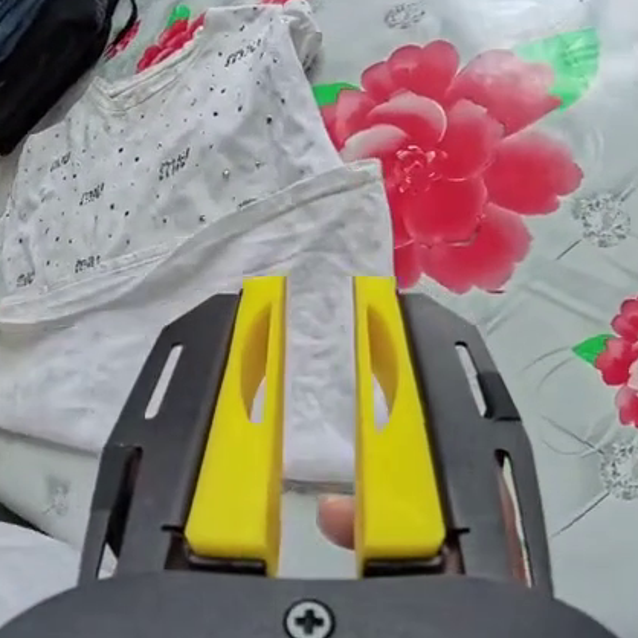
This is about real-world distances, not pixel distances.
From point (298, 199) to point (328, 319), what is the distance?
9.3 centimetres

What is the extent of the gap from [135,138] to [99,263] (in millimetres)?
155

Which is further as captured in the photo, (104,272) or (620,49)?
(104,272)

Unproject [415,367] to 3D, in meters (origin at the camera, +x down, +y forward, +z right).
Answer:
(0.010, 0.090, 0.021)

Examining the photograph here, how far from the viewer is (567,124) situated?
0.234 m

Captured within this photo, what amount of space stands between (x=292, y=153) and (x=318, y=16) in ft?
0.539

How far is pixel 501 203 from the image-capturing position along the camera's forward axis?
248mm

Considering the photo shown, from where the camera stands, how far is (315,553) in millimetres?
258

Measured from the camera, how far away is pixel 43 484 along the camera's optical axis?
40.2 cm

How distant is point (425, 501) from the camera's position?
66mm

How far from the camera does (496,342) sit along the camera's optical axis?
23.7 centimetres

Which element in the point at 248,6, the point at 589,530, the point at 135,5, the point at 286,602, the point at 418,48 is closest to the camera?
the point at 286,602

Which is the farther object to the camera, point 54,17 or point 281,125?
point 54,17

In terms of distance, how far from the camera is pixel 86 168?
484 millimetres

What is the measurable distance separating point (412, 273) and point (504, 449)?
0.203 meters

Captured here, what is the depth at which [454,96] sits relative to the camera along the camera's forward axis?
0.899 ft

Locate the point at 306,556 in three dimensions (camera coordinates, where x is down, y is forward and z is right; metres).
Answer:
(0.156, 0.260, -0.006)

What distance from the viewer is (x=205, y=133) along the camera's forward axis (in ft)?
1.265

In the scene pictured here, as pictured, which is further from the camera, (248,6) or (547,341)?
(248,6)

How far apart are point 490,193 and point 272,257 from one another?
16.1 centimetres

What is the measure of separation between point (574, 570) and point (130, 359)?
1.229 feet

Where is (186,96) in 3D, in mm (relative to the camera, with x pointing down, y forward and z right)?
(-242, 415, -142)

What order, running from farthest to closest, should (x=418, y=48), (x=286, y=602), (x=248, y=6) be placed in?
1. (x=248, y=6)
2. (x=418, y=48)
3. (x=286, y=602)
